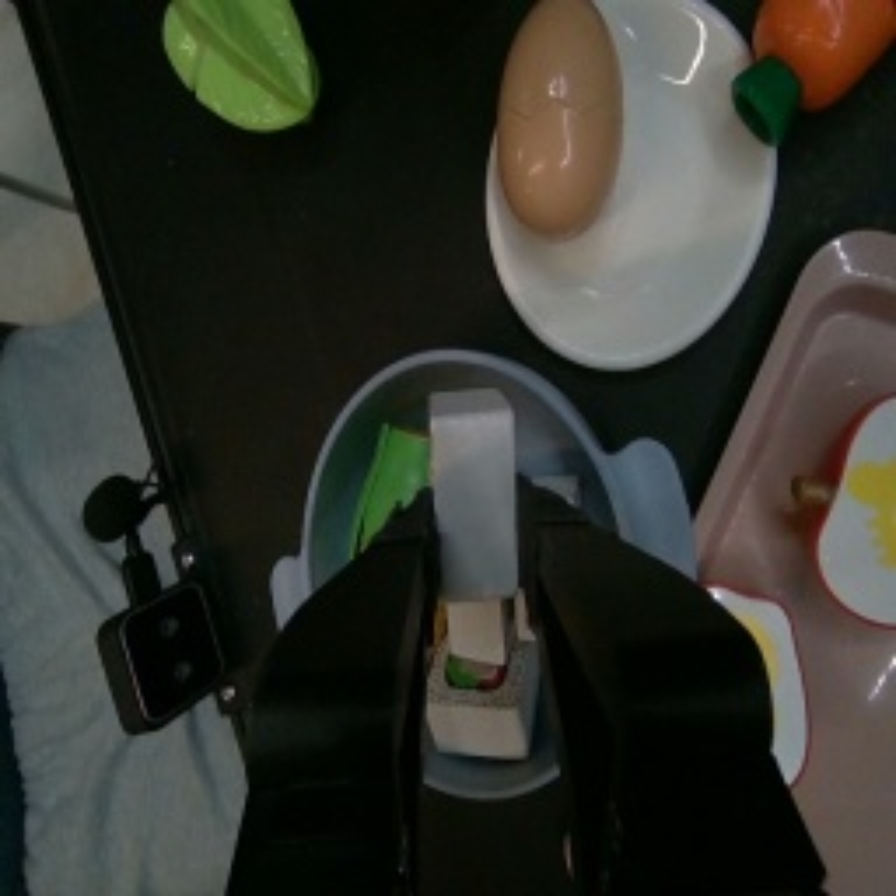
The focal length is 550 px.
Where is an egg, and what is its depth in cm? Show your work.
Position in the image: (558, 141)
Edge pixels: (498, 120), (621, 120)
Apparent size = 621 - 498 = 123 px
Real size ≈ 3.9 cm
Depth = focal length · real size / apparent size = 550 · 3.9 / 123 = 17.4 cm
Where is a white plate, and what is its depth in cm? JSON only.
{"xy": [684, 222], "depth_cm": 19.3}
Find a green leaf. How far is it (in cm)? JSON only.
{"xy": [250, 64], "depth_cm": 21.6}
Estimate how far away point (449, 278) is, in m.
0.230
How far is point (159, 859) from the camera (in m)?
0.490
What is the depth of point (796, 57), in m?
0.158
